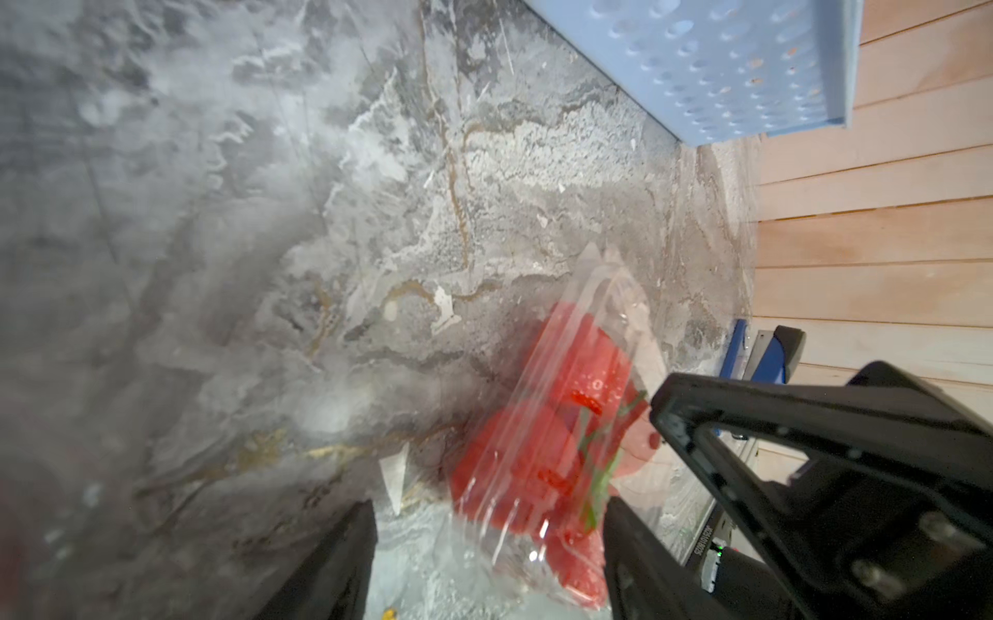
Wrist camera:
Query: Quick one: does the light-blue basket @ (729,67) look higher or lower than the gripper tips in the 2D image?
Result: Higher
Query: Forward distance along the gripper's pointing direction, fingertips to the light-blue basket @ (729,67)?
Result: 11.5cm
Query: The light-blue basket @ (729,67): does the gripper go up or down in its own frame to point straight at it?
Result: Up
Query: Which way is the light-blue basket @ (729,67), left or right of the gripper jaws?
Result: Right
